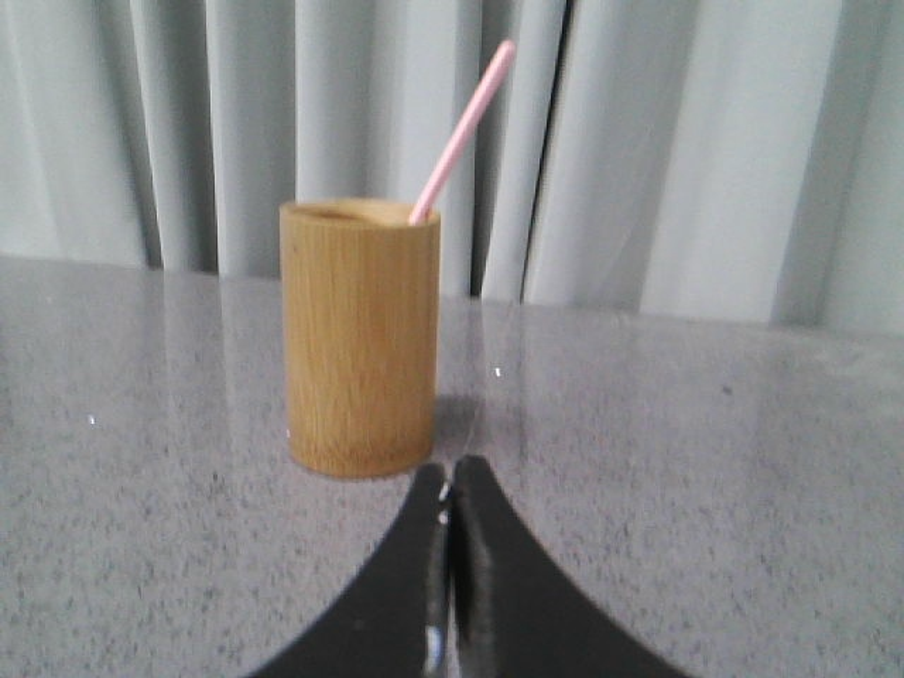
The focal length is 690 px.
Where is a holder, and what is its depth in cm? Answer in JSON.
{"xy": [360, 341], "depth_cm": 32.7}
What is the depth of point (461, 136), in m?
0.359
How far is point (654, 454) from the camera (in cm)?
39.5
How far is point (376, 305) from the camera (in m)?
0.323
